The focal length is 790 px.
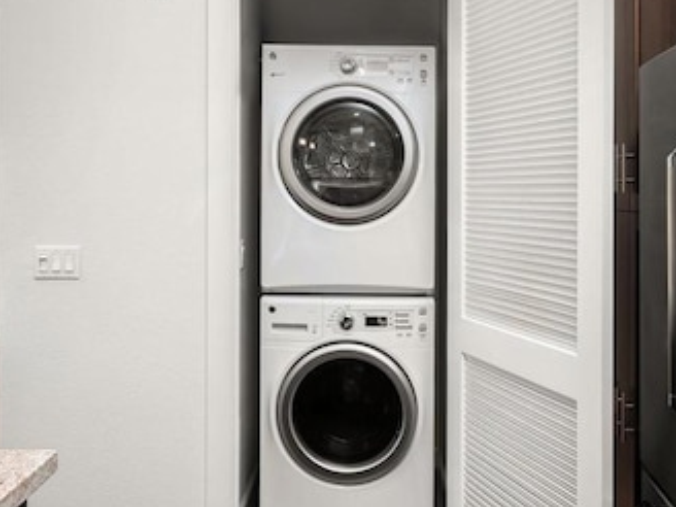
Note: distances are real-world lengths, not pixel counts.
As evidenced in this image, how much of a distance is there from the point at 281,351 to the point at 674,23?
1.74 metres

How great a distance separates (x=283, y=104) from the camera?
2874 mm

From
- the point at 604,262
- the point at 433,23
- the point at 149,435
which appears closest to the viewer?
the point at 604,262

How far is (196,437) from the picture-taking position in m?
2.72

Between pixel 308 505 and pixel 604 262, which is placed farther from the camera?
pixel 308 505

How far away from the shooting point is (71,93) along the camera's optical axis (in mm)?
2637

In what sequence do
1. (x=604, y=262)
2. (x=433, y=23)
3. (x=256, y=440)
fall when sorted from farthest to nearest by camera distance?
1. (x=433, y=23)
2. (x=256, y=440)
3. (x=604, y=262)

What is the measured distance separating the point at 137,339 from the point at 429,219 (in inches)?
44.1

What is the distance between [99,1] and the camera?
8.55 feet

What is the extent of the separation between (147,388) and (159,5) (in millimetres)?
1289

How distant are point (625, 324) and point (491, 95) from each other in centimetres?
78

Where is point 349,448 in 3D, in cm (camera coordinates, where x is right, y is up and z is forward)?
(4, -72, 299)

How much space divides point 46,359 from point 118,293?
333 millimetres

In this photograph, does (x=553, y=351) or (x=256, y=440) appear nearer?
(x=553, y=351)

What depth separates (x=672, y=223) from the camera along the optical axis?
150 cm

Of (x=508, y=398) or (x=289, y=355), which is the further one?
(x=289, y=355)

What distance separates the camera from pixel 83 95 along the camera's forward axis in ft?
8.65

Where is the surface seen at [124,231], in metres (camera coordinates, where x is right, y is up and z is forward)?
(-0.72, 0.08, 2.67)

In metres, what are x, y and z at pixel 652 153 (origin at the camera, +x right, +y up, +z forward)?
(0.72, 0.23, 1.77)

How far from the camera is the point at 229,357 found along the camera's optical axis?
2.70m

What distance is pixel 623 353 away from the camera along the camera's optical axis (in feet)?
7.63

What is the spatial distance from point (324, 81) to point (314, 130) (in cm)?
19

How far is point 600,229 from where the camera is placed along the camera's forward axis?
1864mm
